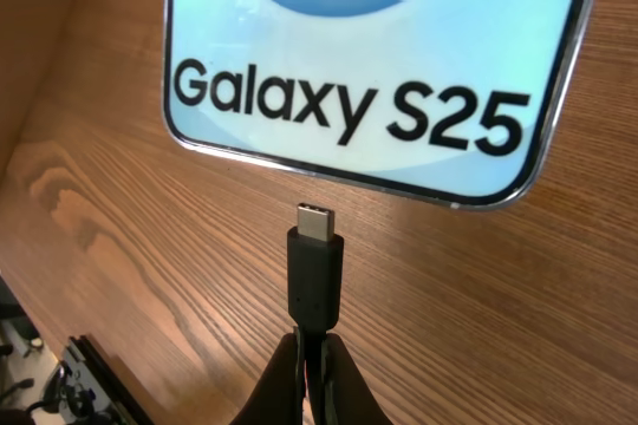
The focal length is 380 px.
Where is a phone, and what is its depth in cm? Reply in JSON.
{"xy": [391, 96], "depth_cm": 6.0}
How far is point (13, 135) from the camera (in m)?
0.674
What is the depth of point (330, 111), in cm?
6.5
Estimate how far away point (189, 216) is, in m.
0.422
